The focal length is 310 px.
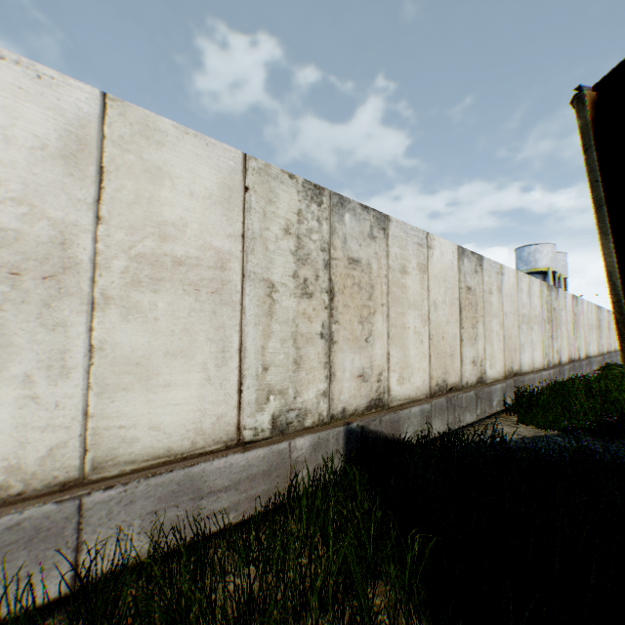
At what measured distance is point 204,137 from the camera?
9.68 feet

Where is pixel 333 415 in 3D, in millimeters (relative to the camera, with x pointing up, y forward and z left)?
(-1286, 3900, -262)

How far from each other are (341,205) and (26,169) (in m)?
3.13

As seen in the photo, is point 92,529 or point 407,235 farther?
point 407,235

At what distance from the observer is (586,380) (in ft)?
36.2

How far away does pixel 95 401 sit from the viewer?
231cm

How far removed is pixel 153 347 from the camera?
2.58 m

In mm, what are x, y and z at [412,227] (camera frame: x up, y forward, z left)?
(1454, 5316, -1703)

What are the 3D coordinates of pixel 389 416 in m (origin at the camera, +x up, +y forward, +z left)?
(-1.53, 4.59, -1.13)

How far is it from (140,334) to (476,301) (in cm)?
669

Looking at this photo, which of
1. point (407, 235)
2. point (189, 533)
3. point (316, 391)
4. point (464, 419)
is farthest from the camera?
point (464, 419)

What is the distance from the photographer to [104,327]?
2.37 metres

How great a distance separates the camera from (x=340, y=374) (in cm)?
401

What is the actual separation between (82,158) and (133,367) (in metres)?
1.61

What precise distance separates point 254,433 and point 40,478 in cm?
164

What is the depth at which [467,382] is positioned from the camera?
6.46 meters

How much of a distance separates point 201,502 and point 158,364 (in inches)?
50.4

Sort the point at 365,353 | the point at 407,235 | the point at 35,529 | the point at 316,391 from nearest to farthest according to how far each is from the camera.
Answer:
the point at 35,529 < the point at 316,391 < the point at 365,353 < the point at 407,235

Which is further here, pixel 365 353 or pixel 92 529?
pixel 365 353

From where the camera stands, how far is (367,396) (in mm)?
4348

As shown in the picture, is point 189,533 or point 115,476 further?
point 189,533

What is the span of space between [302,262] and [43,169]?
2340 millimetres

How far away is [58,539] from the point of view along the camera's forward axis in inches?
83.0
